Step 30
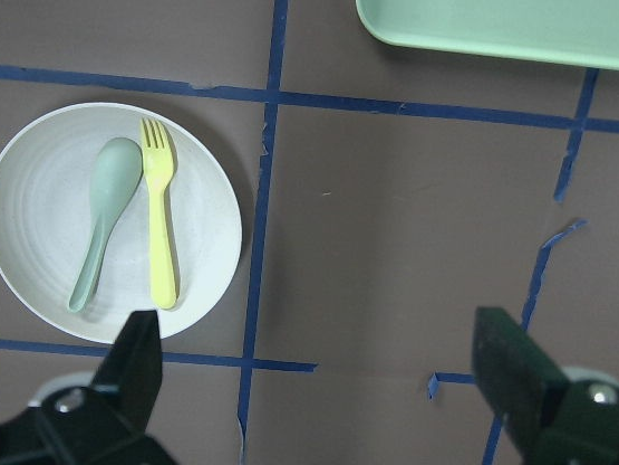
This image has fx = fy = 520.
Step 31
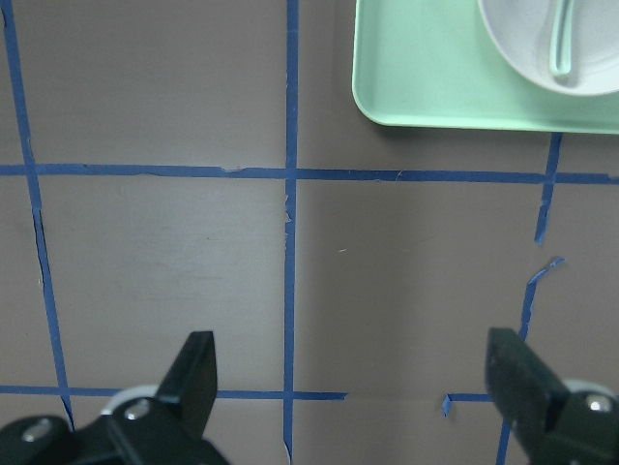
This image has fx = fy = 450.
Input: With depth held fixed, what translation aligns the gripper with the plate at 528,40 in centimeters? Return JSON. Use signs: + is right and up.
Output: {"right_cm": 16.2, "up_cm": 15.1}
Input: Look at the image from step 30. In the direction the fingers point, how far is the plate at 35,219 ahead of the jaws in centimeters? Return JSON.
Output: {"estimate_cm": 25.3}
